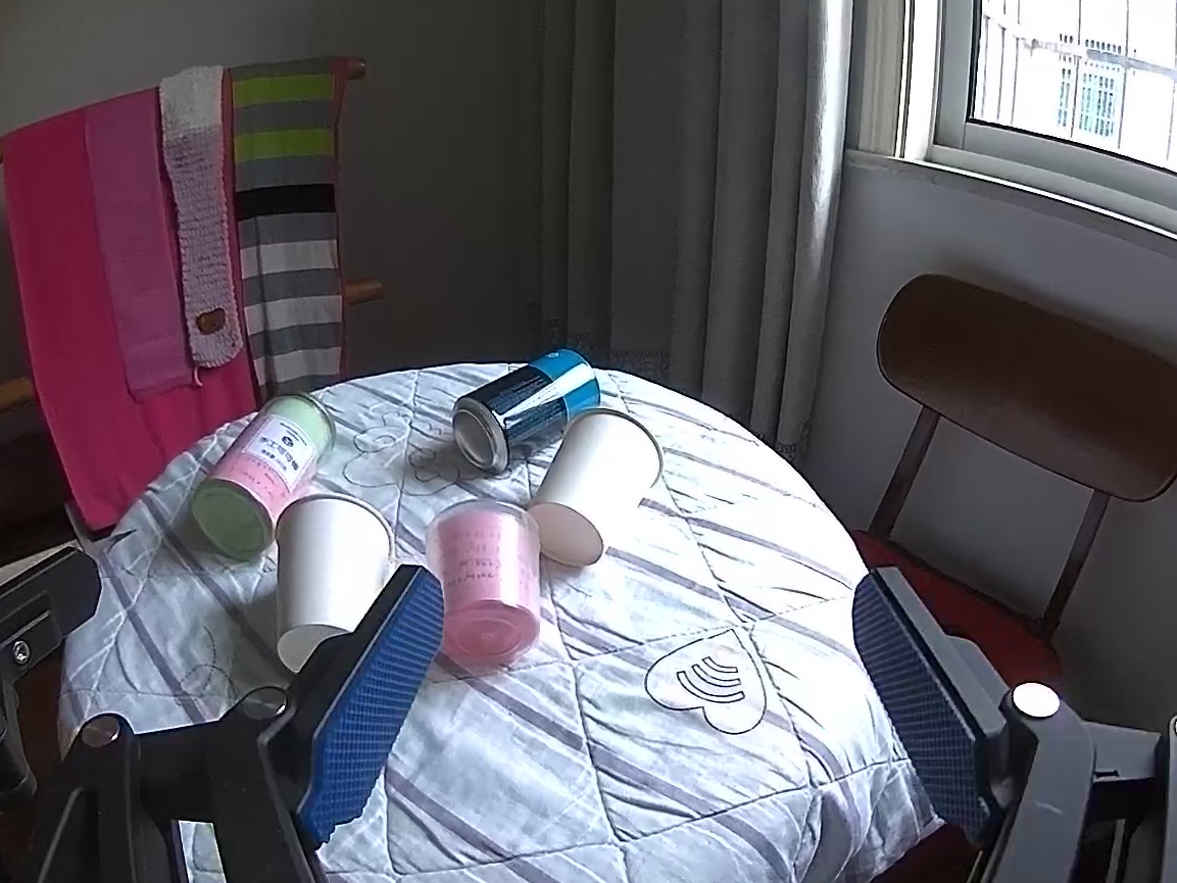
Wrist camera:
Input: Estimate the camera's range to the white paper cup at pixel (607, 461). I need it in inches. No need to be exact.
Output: about 15 in
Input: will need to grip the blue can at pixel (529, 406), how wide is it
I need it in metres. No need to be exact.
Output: about 0.06 m
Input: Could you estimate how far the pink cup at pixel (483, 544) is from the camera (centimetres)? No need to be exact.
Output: about 31 cm
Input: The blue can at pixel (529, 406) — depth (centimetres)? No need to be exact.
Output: about 46 cm
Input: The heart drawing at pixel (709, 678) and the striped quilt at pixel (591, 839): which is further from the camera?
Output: the heart drawing
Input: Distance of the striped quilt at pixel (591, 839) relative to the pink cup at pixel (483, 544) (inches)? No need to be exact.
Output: about 6 in
